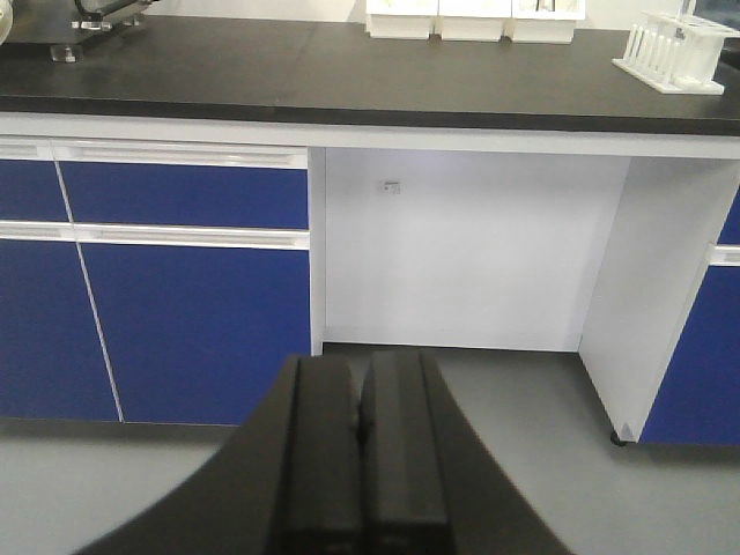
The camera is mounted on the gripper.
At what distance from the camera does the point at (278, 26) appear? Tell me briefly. About 4 ft from the camera.
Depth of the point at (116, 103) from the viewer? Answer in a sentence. It's 3 ft away.
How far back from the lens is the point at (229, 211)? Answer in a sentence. The camera is 3 ft from the point at (229, 211).
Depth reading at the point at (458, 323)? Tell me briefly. Approximately 5 ft.
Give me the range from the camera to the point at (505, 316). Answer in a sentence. It's about 5 ft away.
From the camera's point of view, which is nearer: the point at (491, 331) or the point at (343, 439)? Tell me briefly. Closer: the point at (343, 439)
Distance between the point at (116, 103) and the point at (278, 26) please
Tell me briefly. Approximately 2 ft.
